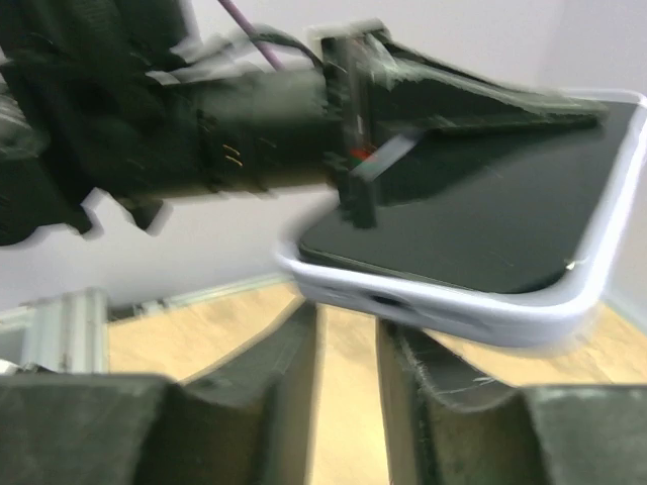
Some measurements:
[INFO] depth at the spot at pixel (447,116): 15.5 cm
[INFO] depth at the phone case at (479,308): 8.3 cm
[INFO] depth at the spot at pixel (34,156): 17.7 cm
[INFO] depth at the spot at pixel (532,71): 72.8 cm
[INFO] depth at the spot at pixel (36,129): 18.4 cm
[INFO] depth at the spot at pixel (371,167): 14.3 cm
